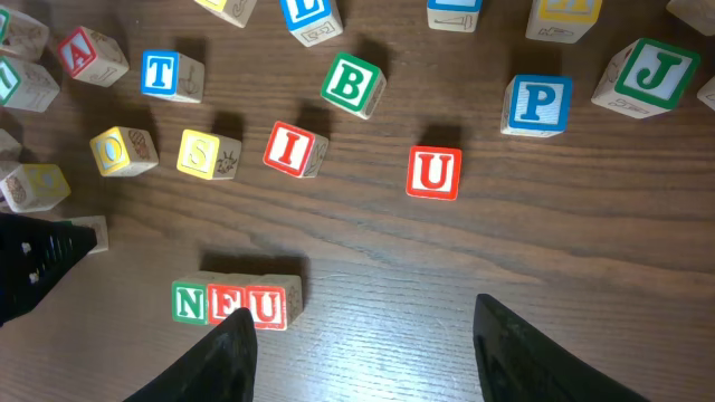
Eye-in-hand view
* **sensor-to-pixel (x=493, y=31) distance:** 0.23 m
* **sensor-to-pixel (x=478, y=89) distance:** 0.23 m
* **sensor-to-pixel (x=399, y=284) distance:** 0.26 m
